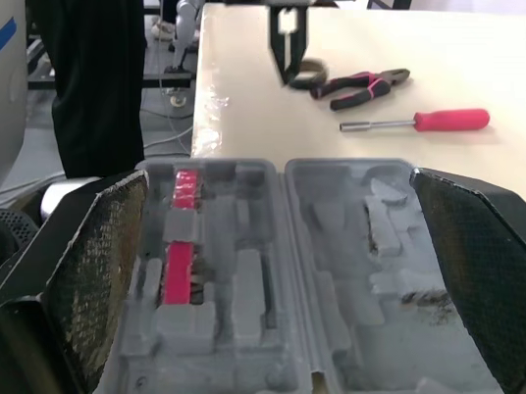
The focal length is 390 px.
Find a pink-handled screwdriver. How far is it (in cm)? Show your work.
Pixel: (445, 120)
Edge pixels: (339, 127), (488, 118)
Apparent span = √((488 − 339)² + (127 − 118)²) = 149 px
Physical span ≈ 15.8 cm
Distance from the camera = focal length × physical span ÷ apparent span = 390 × 15.8 ÷ 149 = 41.4 cm
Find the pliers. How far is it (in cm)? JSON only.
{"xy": [377, 85], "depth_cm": 45.2}
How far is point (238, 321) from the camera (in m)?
0.231
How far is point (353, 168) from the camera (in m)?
0.333
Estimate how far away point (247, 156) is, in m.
0.373
